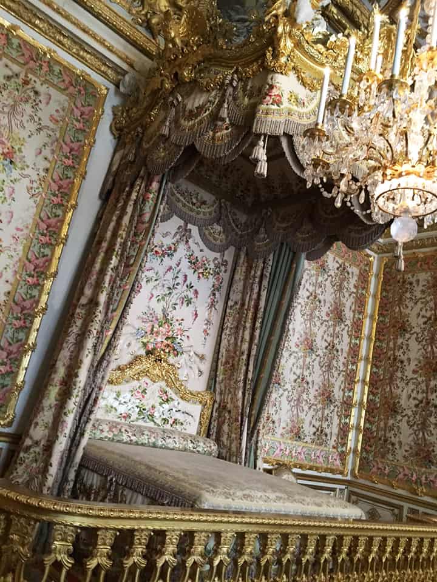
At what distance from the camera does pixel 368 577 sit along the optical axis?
84.7 inches

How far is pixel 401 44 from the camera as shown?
6.93 ft

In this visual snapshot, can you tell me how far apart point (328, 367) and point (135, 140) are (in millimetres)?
3067

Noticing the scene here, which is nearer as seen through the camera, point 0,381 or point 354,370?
point 0,381

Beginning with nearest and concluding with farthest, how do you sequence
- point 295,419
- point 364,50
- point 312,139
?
point 312,139, point 364,50, point 295,419

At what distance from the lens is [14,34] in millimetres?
3049

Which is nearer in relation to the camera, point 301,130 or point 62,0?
point 301,130

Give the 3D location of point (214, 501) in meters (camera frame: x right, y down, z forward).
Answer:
(-0.02, 0.88, 2.14)

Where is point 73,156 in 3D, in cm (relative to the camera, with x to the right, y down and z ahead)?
(-94, -88, 330)

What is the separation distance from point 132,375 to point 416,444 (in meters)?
2.91

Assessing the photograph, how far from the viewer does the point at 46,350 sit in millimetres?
3148

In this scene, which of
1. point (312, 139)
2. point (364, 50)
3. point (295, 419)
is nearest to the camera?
point (312, 139)

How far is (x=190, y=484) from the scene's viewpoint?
2246mm

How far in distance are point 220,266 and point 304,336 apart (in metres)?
1.31

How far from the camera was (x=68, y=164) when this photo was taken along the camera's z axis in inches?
129

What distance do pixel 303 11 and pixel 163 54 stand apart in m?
0.96

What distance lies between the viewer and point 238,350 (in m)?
3.97

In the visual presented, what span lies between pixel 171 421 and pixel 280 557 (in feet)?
6.37

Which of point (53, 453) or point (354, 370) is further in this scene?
point (354, 370)

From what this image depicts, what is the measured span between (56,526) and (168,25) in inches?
107

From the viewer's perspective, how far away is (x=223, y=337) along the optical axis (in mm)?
4078

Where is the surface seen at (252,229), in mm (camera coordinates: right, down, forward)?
(273, -490, 4043)

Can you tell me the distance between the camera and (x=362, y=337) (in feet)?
18.1
